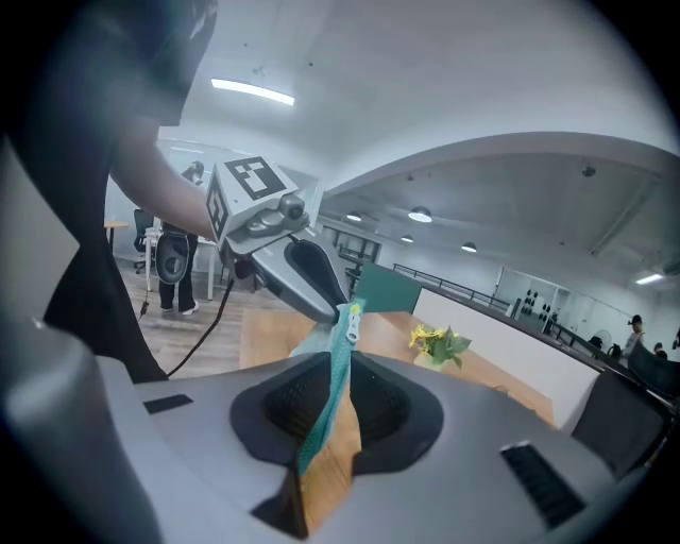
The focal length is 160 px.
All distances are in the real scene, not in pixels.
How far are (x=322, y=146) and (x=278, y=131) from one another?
35.97 inches

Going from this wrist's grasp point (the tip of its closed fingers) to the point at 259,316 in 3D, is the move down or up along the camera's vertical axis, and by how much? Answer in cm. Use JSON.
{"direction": "down", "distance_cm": 11.8}

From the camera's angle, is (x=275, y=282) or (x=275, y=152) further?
(x=275, y=152)

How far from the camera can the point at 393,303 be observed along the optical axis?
121.1cm

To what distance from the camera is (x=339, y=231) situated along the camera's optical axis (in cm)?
493.0

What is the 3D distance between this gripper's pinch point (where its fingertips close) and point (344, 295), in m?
0.067

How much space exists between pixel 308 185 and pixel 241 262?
3750 millimetres

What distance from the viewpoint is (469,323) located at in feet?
2.345

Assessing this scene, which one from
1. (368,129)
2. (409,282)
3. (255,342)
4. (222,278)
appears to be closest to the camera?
(255,342)

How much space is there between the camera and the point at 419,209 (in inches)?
114.95

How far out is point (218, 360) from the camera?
1.007 metres

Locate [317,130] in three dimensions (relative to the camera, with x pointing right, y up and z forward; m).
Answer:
(-0.486, 2.865, 2.570)

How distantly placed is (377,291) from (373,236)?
4.268 metres

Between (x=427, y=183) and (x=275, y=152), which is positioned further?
(x=427, y=183)

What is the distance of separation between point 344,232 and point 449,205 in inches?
122.06

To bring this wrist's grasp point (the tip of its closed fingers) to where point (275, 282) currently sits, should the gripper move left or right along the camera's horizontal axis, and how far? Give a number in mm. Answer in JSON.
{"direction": "left", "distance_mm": 54}

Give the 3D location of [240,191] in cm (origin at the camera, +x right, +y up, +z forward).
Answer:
(-8.9, 7.2, 12.0)

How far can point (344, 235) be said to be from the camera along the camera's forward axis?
504.8 centimetres

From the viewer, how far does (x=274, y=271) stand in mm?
142

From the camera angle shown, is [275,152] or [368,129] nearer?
[368,129]

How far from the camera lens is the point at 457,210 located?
11.680ft

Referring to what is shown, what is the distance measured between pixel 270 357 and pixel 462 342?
58.5 cm

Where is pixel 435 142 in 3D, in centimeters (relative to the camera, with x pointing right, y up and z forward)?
(83.3, 116.0, 107.4)

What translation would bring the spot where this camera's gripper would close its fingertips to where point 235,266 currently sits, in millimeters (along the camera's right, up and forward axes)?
(-102, 60, 42)

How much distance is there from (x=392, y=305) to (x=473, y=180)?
326.0 cm

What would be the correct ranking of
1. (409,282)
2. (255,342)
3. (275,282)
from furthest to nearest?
(409,282) → (255,342) → (275,282)

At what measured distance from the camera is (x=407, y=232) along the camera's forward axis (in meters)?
5.255
